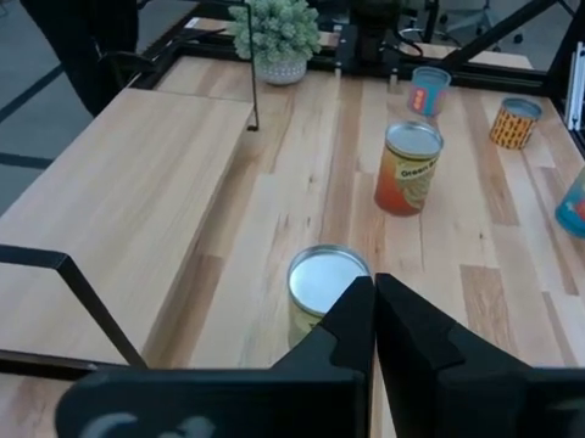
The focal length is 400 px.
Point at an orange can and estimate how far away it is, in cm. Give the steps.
Location: (413, 139)
Endpoints: (400, 214), (417, 122)
Apparent span = sqrt((417 - 400)^2 + (214 - 122)^2) = 94 px
True span ≈ 11.3 cm
Depth = focal length * true span / apparent span = 400 * 11.3 / 94 = 48.1 cm
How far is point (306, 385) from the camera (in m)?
0.035
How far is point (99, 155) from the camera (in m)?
0.470
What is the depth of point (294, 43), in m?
0.632
